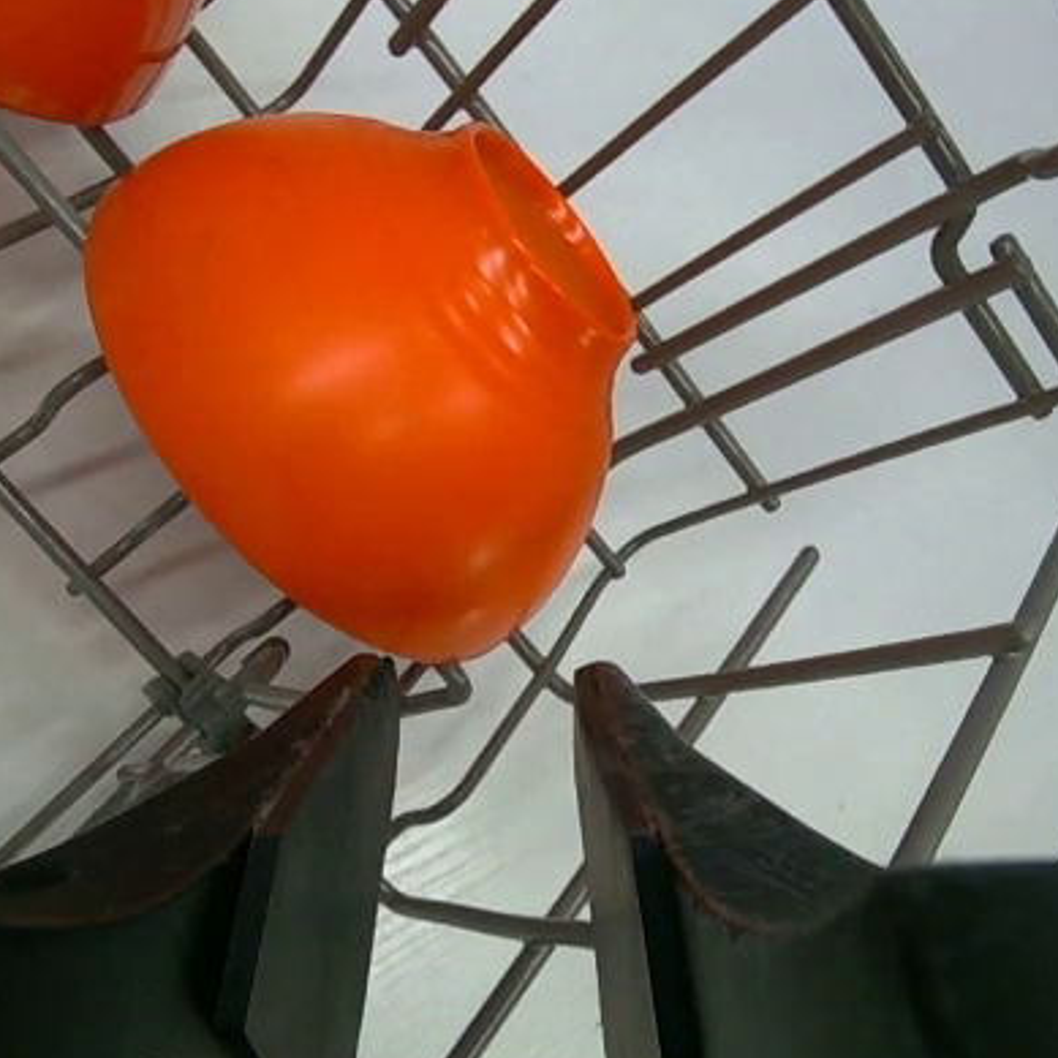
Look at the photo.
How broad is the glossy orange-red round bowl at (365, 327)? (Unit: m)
0.078 meters
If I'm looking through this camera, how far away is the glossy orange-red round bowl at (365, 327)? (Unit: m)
0.158 meters
